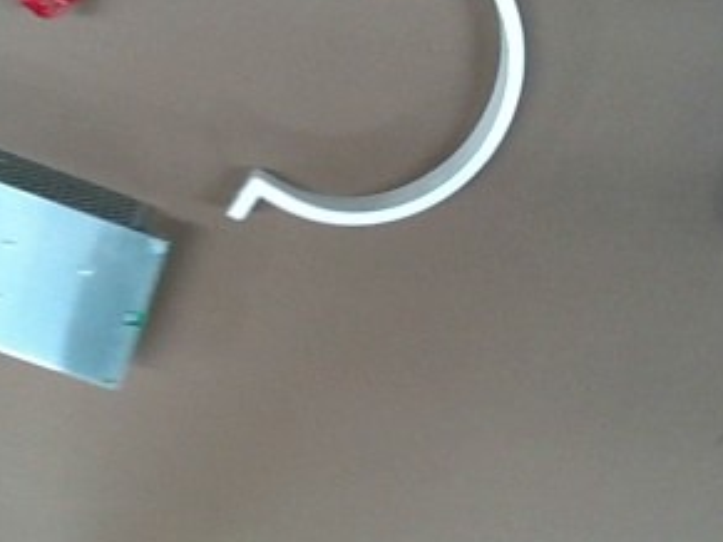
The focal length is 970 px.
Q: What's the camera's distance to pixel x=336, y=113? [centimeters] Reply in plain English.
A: The estimated depth of pixel x=336, y=113 from the camera is 49.6 centimeters.
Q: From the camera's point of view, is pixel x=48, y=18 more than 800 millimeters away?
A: No
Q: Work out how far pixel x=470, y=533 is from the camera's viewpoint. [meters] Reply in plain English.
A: The range from the camera to pixel x=470, y=533 is 0.620 meters.
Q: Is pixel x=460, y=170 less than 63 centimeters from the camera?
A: Yes
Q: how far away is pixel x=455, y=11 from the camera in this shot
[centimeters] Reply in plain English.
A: The range from the camera to pixel x=455, y=11 is 47.5 centimeters.
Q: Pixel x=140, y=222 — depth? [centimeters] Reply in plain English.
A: The estimated depth of pixel x=140, y=222 from the camera is 49.5 centimeters.
